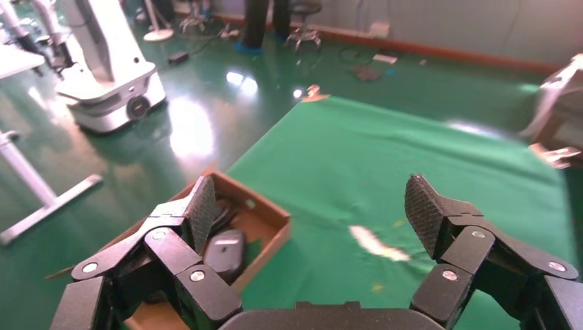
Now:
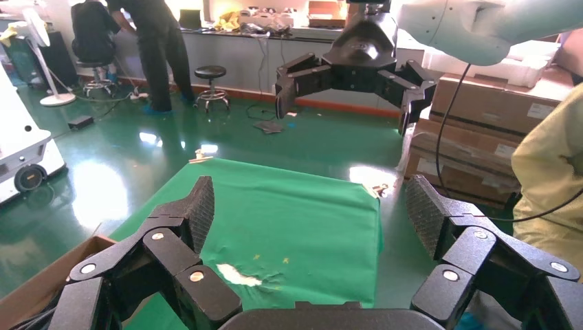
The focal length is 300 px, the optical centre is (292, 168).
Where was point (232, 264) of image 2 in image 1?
[368, 228]
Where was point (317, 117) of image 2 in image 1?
[420, 65]
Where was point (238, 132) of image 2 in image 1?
[330, 76]
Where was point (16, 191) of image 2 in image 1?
[127, 119]
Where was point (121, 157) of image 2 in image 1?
[212, 95]
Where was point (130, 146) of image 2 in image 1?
[222, 84]
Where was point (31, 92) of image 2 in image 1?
[137, 27]
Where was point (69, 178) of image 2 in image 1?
[168, 111]
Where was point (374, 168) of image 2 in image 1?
[489, 130]
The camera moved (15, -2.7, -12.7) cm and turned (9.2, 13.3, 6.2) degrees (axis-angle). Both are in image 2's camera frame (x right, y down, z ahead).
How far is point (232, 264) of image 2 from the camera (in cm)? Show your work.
In image 1: (368, 228)
Lens distortion: small
With the camera's turn undone = (368, 228) rotated by (-9.2, -13.3, -6.2) degrees = (307, 272)
Disparity in x = 307 - 232 = 75 px
Pixels from centre = 307 - 292 = 15 px
Depth = (focal length · move right - pixels from centre · move ahead) / disparity = (300 · 15 - 15 · (-12.7)) / 75 = (4500 - (-190.5)) / 75 = 4690.5 / 75 = 62.5 cm
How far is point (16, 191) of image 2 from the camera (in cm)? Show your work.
In image 1: (127, 119)
Lens distortion: small
With the camera's turn undone = (127, 119) rotated by (-9.2, -13.3, -6.2) degrees = (21, 189)
Disparity in x = 21 - 16 = 5 px, too small to triangulate
Depth ≈ 186.1 cm
